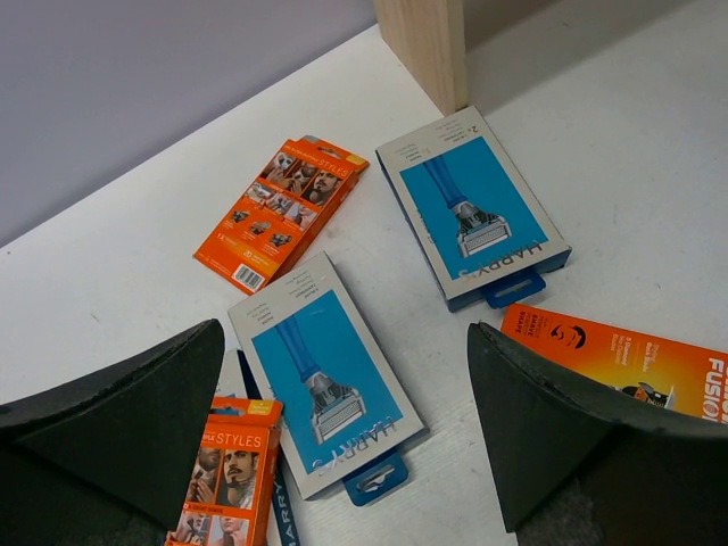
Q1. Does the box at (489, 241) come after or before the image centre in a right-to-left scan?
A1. before

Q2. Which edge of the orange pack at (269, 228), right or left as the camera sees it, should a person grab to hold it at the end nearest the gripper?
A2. right

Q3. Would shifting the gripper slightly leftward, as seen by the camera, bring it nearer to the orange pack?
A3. yes

